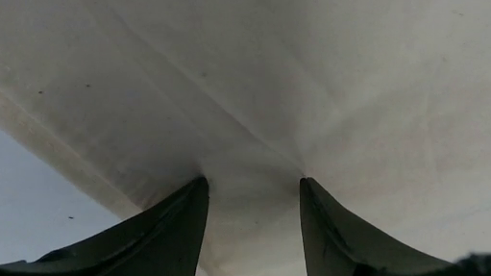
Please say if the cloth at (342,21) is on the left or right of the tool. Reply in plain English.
Looks like right.
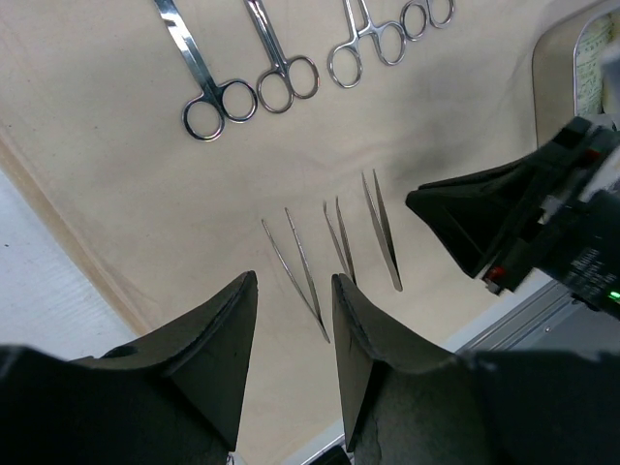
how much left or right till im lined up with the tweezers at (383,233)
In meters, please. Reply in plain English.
0.071 meters to the right.
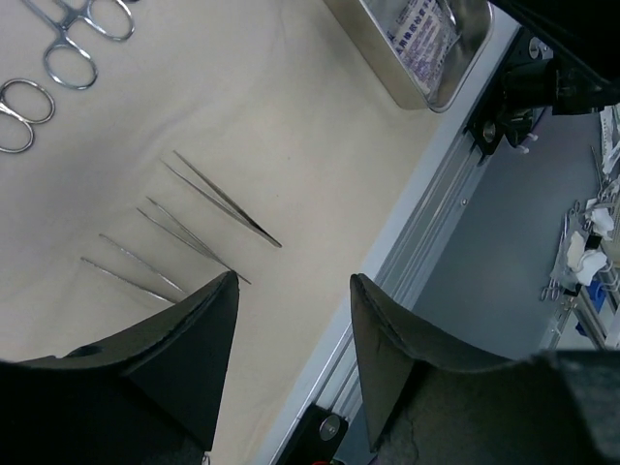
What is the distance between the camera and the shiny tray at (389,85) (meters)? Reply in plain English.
I'd say 0.406 meters.
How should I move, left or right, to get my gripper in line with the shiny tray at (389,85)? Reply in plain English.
Should be right.
